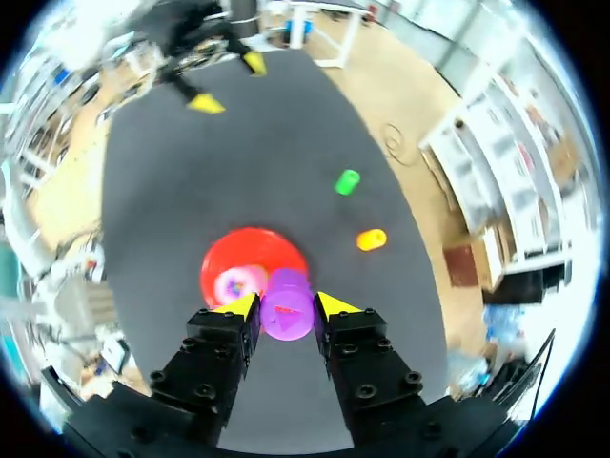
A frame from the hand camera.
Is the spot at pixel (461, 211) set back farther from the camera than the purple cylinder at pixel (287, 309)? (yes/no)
Yes.
